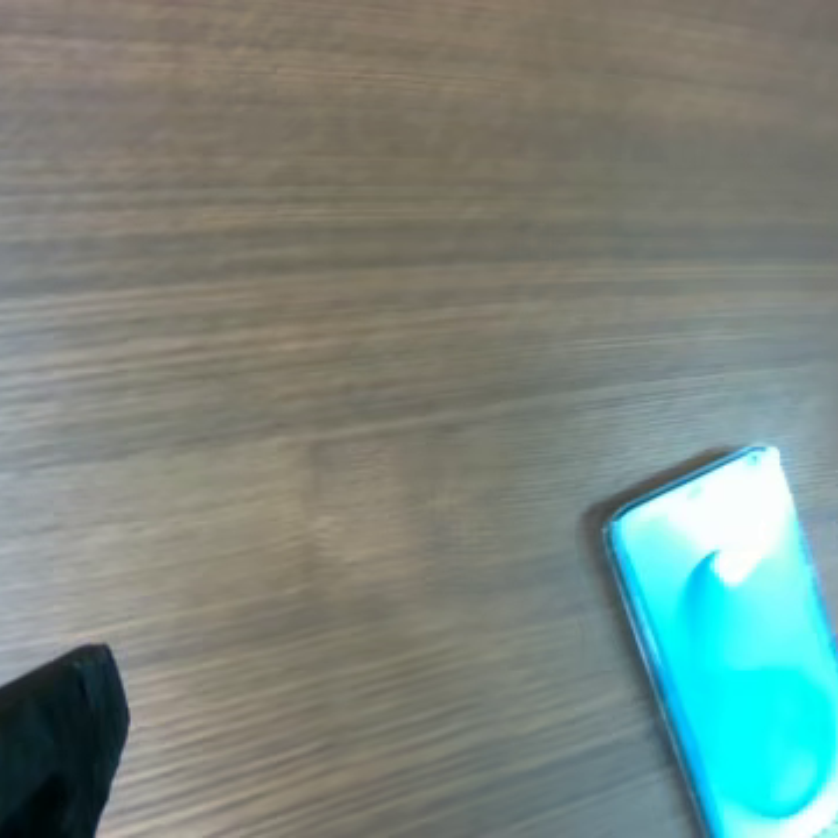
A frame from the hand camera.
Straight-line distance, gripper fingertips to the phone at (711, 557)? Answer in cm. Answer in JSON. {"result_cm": 16.6}
